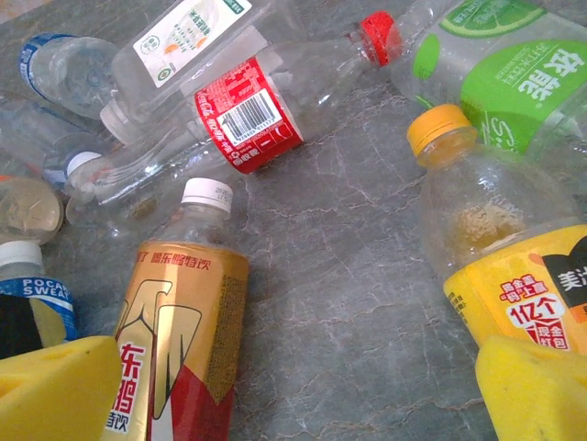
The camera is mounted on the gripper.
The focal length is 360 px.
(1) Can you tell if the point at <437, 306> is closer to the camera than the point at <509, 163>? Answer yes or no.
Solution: no
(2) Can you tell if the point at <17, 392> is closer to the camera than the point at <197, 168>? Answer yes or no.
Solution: yes
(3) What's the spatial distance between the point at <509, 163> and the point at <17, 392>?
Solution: approximately 17.8 cm
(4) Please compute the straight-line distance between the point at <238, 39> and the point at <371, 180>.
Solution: approximately 13.1 cm
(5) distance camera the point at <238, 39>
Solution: approximately 24.2 cm
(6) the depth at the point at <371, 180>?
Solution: approximately 22.8 cm
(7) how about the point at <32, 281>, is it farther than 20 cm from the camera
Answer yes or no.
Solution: yes
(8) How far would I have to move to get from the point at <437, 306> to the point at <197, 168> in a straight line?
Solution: approximately 16.4 cm
